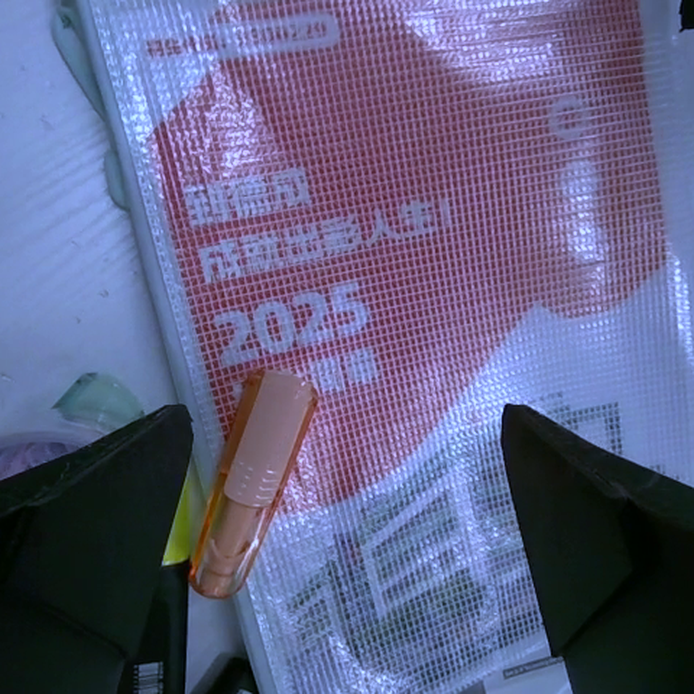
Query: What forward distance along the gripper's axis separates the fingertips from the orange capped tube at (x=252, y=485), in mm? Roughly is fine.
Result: Approximately 9 mm
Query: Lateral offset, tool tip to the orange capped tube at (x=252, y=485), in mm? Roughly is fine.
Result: Left 34 mm
